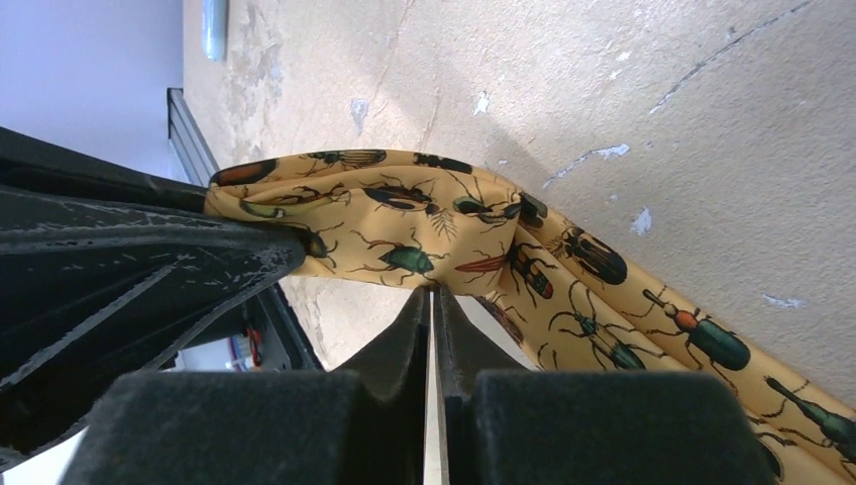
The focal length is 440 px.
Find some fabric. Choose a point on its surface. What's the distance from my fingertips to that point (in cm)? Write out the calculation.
Where the fingertips would meet: at (431, 294), depth ≈ 15.0 cm
Fabric: at (408, 219), depth ≈ 13.1 cm
Forward = object depth - fingertip depth = 13.1 - 15.0 = -1.9 cm
Right of the fingertips ≈ -0.7 cm
Down from the fingertips ≈ -2.4 cm
Straight-line distance = sqrt(forward^2 + right^2 + down^2) = sqrt((-1.9)^2 + (-0.7)^2 + (-2.4)^2) = 3.1 cm
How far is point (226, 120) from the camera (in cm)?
38.7
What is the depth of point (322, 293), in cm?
29.3
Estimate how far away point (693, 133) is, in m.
0.108
